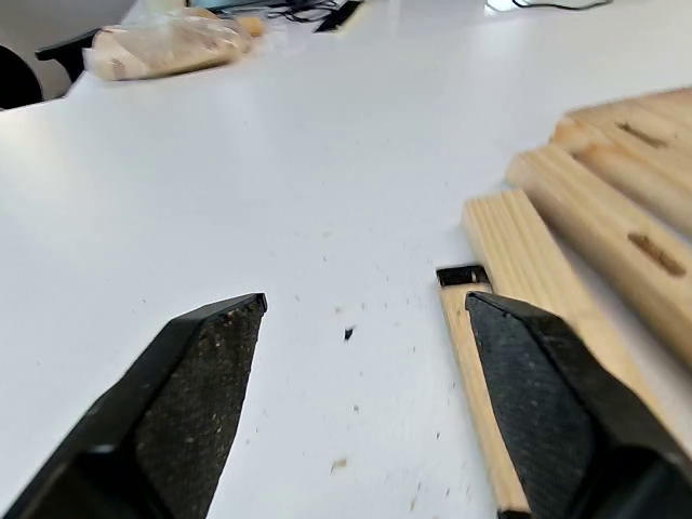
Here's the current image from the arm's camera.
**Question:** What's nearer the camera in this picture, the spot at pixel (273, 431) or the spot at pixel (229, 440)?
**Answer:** The spot at pixel (229, 440).

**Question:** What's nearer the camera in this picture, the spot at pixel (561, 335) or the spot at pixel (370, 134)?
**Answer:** The spot at pixel (561, 335).

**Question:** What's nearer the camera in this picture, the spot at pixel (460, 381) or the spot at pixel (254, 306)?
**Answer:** The spot at pixel (254, 306).

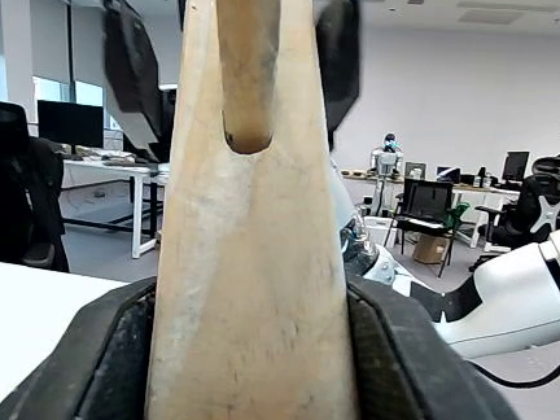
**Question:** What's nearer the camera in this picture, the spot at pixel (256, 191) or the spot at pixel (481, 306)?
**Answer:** The spot at pixel (256, 191).

